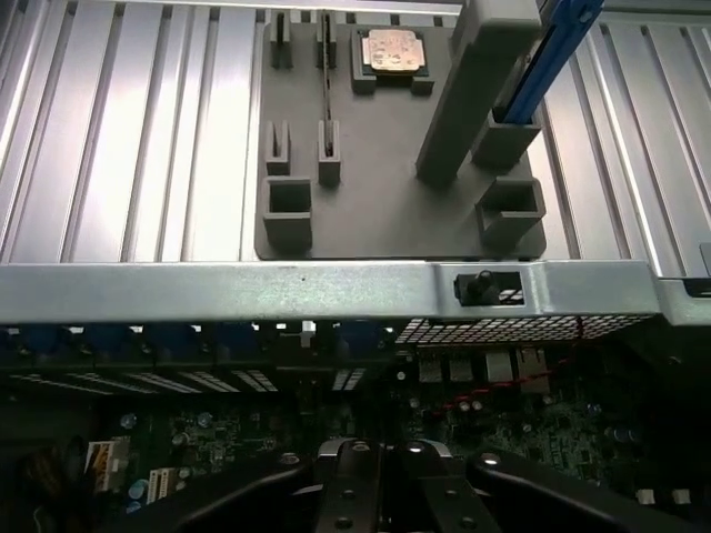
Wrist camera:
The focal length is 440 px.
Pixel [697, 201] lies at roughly 13.6 in from the camera.
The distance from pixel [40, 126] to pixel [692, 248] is 20.1 in.
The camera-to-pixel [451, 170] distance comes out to 12.6 in.
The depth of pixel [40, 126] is 13.2 in.
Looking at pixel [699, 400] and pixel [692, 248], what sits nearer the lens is pixel [699, 400].
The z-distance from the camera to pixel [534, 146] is 14.0 in.
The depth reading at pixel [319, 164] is 12.1 in.
